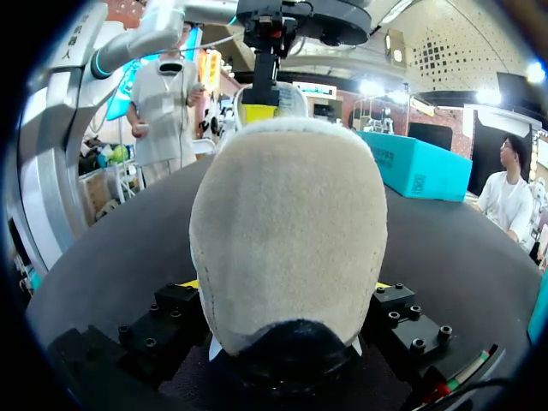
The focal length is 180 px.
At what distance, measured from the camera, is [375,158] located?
49.2 centimetres

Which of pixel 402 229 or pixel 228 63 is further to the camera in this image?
pixel 228 63

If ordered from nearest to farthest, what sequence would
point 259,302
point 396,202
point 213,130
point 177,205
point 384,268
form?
point 259,302, point 384,268, point 177,205, point 396,202, point 213,130

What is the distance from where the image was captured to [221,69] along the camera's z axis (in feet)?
14.338

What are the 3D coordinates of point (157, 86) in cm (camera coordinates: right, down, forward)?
(-72.7, -70.9, 64.2)

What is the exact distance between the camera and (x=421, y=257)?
0.169 meters

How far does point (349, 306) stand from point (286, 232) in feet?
0.126

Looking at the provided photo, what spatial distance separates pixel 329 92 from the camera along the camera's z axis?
5225 mm

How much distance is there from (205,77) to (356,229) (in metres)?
5.261

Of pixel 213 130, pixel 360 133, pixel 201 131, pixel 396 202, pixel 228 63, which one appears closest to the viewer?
pixel 396 202

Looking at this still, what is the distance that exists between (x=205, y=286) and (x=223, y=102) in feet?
19.302

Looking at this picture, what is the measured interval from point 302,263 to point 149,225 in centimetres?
26.2

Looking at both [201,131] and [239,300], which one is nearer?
[239,300]

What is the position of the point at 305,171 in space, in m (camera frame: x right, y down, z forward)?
(0.006, -0.012, 0.053)

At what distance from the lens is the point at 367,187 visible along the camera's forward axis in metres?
0.056

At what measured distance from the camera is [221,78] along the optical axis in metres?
4.429

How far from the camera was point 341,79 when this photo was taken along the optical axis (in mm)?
4985

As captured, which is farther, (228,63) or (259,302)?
(228,63)

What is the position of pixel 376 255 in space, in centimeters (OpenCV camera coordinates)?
(3.4, 1.7, 6.1)

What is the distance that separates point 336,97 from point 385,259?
6743mm

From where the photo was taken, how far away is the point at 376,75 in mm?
4513

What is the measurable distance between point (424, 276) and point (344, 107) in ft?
22.072

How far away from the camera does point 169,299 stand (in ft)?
0.207
